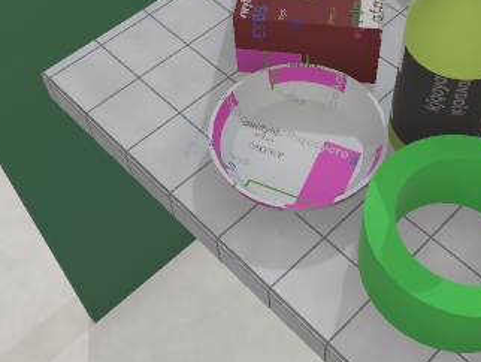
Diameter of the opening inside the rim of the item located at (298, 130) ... 10.6 centimetres
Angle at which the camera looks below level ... 57°
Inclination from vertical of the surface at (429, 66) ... 0°
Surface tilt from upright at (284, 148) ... 90°
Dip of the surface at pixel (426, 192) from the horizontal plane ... 90°
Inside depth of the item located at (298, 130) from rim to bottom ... 2.0 centimetres
